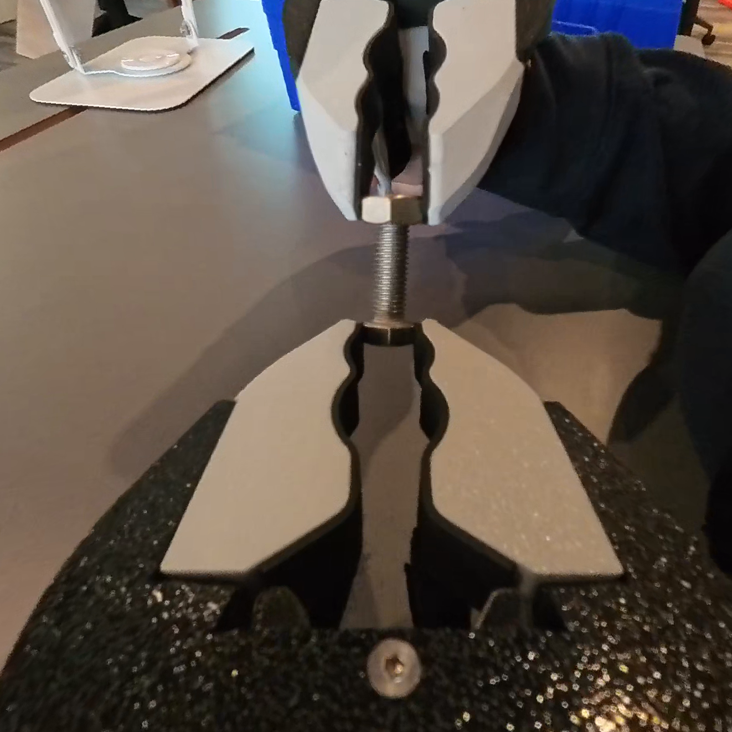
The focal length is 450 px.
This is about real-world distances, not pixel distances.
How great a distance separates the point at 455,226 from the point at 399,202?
0.196 meters

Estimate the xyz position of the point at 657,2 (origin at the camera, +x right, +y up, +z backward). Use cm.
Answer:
(24.9, 31.0, -35.9)

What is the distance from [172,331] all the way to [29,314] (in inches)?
3.35

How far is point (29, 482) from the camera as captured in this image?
19.3 cm

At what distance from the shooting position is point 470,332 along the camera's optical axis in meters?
0.237

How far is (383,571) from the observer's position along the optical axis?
0.533 ft

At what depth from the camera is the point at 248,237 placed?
30.0 cm

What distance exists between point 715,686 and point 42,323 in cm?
30.4

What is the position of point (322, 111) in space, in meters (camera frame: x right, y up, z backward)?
(-0.012, 0.076, -0.131)

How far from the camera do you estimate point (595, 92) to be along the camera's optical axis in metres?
0.219

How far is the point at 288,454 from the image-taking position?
0.274 feet

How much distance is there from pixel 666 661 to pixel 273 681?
4.7 cm

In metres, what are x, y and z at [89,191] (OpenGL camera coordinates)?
(-0.206, 0.132, -0.345)

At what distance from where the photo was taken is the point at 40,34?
7.016 feet

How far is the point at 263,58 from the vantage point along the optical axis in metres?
0.539

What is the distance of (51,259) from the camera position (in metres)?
0.291

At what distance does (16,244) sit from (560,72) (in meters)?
0.344

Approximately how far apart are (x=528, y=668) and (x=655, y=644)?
0.019m
